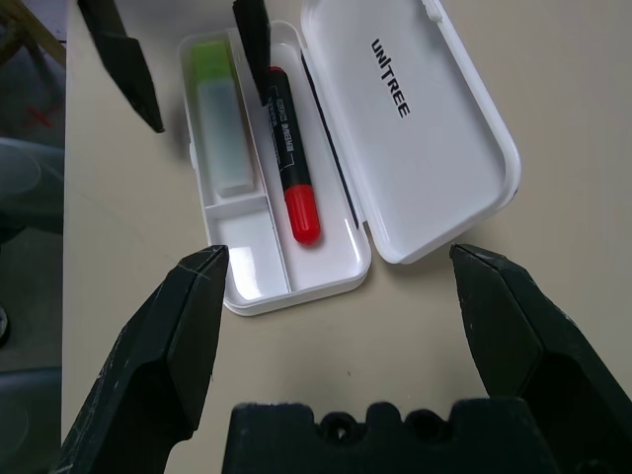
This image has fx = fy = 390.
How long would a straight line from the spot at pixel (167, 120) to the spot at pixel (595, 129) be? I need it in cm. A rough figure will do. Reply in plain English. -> The spot at pixel (167, 120) and the spot at pixel (595, 129) sit about 29 cm from each other.
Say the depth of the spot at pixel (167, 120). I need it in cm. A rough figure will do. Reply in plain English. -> The spot at pixel (167, 120) has a depth from the camera of 26 cm.
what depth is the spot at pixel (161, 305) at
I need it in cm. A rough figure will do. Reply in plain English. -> In this image, the depth of the spot at pixel (161, 305) is roughly 9 cm.
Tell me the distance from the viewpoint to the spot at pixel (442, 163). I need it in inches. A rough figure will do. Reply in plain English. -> The range from the camera to the spot at pixel (442, 163) is 7 in.
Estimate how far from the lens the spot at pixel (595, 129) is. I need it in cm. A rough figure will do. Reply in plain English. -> Relative to the camera, the spot at pixel (595, 129) sits at a depth of 26 cm.
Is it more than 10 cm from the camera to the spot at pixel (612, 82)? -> Yes
